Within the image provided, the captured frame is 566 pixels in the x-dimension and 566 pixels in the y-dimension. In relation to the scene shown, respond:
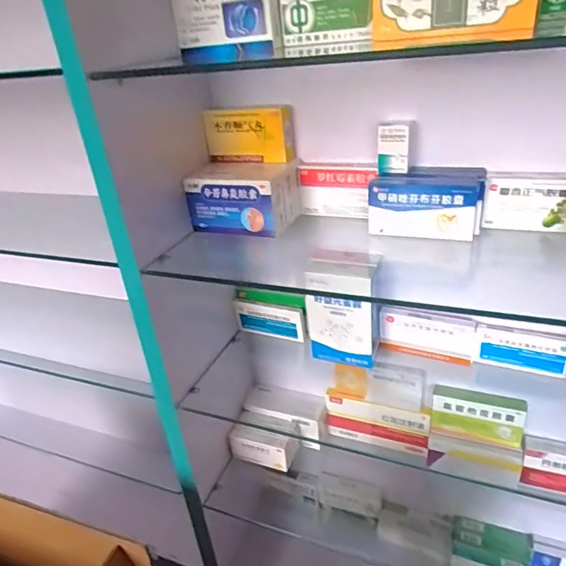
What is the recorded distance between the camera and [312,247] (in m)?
0.746

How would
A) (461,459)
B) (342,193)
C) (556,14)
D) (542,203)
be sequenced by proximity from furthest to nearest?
(461,459) → (342,193) → (542,203) → (556,14)

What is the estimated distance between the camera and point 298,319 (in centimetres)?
80.9

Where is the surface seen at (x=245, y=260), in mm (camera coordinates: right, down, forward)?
(-60, -35, 748)

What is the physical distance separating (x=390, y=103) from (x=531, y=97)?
193 mm

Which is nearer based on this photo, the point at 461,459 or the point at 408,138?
the point at 408,138

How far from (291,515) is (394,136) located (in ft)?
2.756

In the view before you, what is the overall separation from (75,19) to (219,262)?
358 mm

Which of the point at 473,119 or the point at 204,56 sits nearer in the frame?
the point at 204,56

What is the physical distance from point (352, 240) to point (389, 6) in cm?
33.1

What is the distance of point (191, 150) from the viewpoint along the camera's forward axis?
0.661 m

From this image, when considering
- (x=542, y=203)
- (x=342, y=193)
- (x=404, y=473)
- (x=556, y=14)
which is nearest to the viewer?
(x=556, y=14)

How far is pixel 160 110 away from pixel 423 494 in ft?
2.649

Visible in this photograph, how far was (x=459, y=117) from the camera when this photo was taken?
0.703 m

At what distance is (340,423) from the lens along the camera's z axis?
2.921ft

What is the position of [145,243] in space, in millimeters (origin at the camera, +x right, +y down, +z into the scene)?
(-176, -51, 602)

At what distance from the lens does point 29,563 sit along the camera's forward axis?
0.890 metres

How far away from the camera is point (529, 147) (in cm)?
68.6

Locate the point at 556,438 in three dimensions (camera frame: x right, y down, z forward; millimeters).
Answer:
(428, 243, 736)

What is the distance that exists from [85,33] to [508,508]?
99.7cm

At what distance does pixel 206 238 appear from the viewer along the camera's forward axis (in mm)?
703

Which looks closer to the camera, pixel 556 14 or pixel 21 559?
pixel 556 14

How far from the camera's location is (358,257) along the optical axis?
74.2 cm
